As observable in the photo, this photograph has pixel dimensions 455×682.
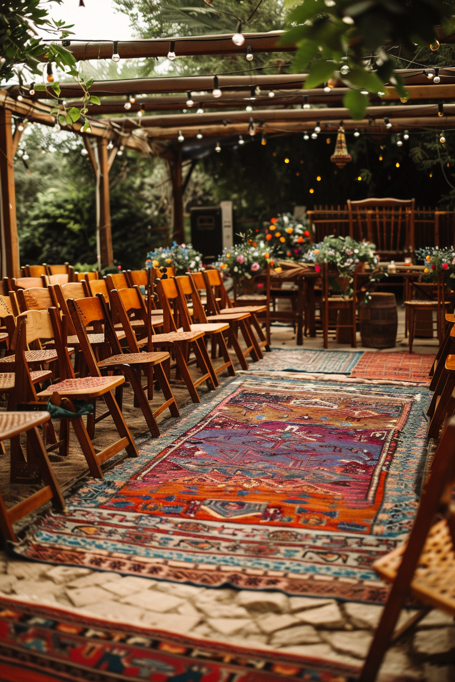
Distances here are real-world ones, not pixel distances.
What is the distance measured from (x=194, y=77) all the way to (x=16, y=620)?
284 inches

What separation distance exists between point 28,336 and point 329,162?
40.6 feet

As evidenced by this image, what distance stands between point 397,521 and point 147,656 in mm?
1361

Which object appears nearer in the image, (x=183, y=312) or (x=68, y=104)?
(x=183, y=312)

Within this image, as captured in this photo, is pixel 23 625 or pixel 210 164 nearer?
pixel 23 625

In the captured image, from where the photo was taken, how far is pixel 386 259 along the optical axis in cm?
1080

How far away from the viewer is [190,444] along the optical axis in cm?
415

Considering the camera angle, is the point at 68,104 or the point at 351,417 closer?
the point at 351,417

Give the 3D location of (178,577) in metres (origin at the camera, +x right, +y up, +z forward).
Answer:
(-0.19, -0.91, 2.51)

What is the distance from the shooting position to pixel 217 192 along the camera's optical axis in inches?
618

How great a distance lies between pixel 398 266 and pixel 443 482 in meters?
7.68

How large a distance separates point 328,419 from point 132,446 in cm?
151

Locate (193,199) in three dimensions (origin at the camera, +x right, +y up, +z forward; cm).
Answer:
(-94, 391, 1794)

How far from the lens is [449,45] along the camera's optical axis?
980 centimetres

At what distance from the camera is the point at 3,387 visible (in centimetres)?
350

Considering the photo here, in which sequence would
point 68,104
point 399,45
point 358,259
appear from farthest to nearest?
point 68,104
point 358,259
point 399,45

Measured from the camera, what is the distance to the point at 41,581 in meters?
2.49

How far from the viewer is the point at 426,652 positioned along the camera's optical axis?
6.67 ft

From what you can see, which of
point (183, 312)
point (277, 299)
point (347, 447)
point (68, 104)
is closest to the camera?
point (347, 447)

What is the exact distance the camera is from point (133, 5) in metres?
6.75

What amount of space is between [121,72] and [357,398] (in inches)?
281

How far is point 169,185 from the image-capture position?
14719mm

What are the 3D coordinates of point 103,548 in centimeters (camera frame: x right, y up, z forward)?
(-52, -88, 274)
